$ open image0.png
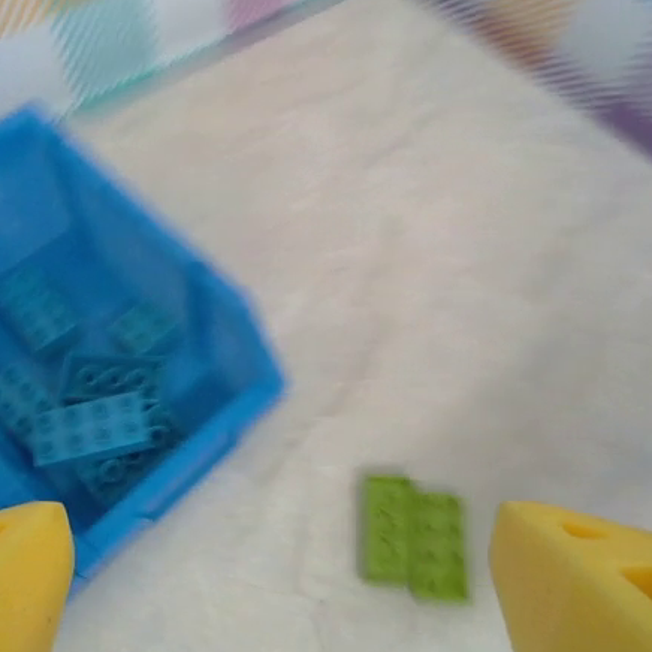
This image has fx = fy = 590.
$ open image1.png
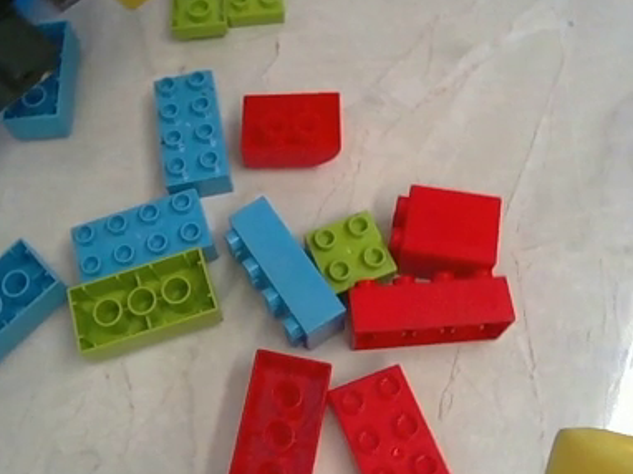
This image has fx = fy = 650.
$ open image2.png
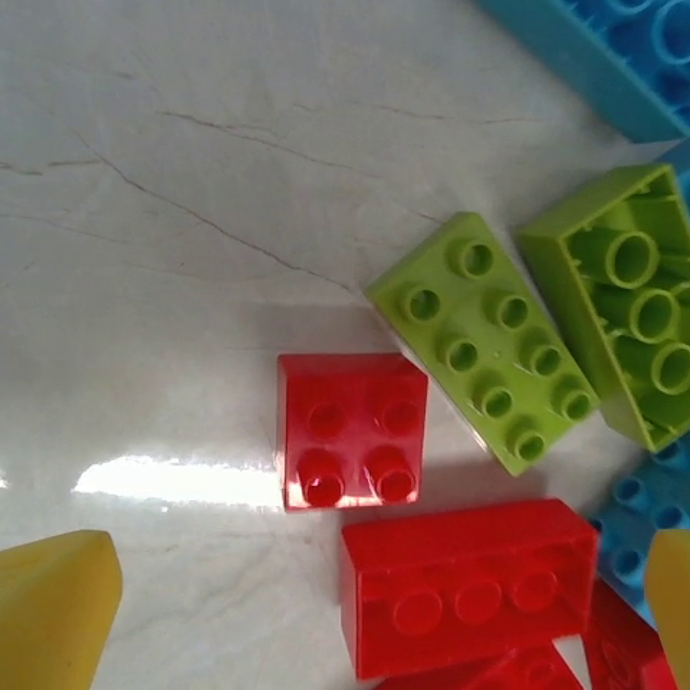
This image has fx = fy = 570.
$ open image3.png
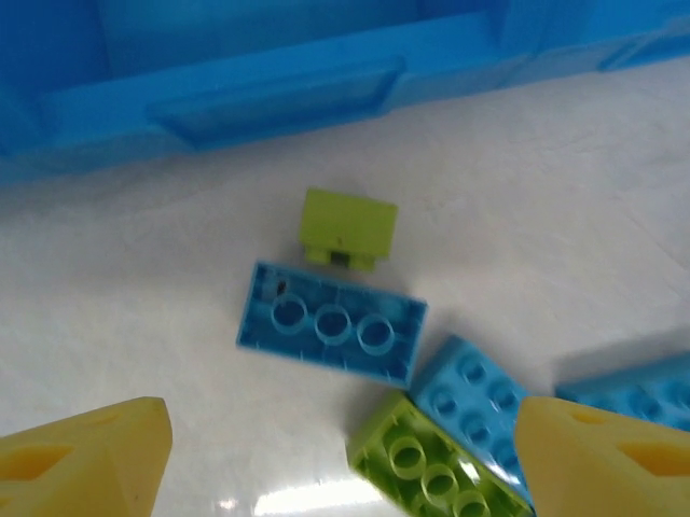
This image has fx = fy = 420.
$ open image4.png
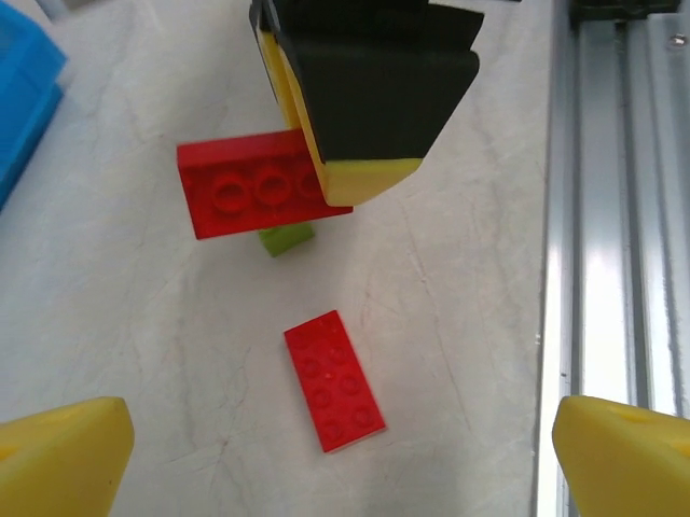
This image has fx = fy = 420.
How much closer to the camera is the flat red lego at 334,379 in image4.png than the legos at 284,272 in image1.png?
6.8 centimetres.
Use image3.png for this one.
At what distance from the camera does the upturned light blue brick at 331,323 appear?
Around 15.5 centimetres.
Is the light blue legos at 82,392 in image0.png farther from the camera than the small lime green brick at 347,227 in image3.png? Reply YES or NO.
YES.
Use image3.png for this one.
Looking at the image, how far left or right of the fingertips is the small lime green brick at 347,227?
Right by 0.2 centimetres.
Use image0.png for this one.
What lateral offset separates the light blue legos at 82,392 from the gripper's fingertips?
Left by 12.5 centimetres.
